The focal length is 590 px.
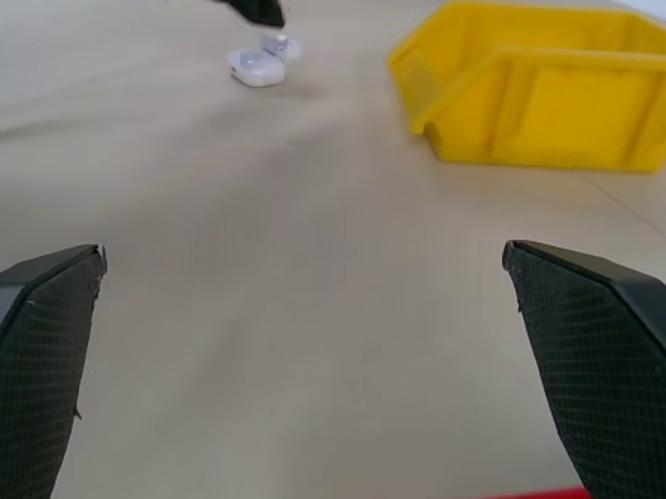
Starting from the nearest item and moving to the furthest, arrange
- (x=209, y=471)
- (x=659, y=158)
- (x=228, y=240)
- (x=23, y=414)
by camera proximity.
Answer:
(x=23, y=414) → (x=209, y=471) → (x=228, y=240) → (x=659, y=158)

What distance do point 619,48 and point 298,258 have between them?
34.0 cm

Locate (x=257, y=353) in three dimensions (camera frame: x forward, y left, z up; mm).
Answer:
(238, 31, -42)

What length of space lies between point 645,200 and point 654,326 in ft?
1.18

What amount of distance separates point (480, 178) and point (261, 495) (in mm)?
256

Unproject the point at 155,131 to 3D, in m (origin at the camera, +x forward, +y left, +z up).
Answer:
(0.386, 0.121, 0.080)

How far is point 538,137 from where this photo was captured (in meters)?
0.38

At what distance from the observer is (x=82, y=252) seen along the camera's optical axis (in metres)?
0.09

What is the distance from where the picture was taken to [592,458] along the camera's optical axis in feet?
0.26

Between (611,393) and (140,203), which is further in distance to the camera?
(140,203)

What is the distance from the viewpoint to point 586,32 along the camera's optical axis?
1.510 ft

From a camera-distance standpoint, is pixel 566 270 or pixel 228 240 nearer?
pixel 566 270

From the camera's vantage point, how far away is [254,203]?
1.083 feet

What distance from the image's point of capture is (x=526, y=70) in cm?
34.7

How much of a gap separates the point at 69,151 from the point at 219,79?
161 millimetres

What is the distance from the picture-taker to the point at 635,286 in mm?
77

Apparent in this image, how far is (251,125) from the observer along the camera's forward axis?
40.9cm

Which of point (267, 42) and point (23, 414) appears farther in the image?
point (267, 42)

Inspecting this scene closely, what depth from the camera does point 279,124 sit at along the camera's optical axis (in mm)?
416

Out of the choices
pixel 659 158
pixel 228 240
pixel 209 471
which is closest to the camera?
pixel 209 471

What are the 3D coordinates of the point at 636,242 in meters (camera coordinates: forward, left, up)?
(0.350, -0.173, 0.005)

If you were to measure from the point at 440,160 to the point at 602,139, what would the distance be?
0.336ft

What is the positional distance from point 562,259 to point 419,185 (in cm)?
28.2
